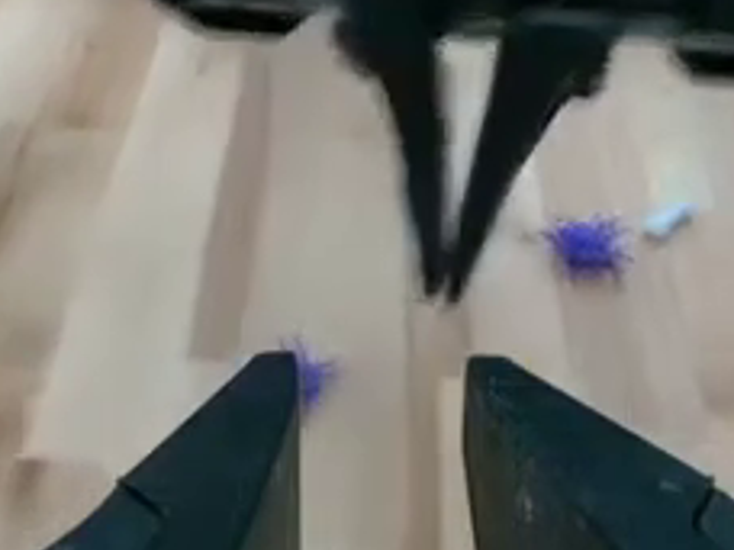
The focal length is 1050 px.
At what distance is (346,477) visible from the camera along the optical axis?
326 millimetres

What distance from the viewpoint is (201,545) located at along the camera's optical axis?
0.218 ft

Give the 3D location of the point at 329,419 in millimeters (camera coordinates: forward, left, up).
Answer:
(341, 13, -47)

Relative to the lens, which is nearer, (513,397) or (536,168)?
(513,397)

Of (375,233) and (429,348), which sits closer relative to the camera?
(429,348)

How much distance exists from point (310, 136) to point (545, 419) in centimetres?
36.6

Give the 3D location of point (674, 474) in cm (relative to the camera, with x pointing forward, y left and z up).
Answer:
(8.0, -2.3, -1.5)

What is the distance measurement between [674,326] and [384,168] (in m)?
0.13

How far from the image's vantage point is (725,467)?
1.107 ft

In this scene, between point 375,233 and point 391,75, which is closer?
point 391,75

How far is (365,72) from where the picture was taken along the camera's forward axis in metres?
0.28

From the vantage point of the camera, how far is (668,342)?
1.224ft

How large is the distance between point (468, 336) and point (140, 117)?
0.18 meters

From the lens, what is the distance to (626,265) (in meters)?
0.40

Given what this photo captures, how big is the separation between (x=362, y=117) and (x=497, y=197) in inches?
7.38

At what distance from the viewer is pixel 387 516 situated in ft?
1.04

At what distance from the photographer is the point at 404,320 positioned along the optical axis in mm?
374

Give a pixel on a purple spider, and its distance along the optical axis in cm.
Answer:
(590,242), 40.1 cm
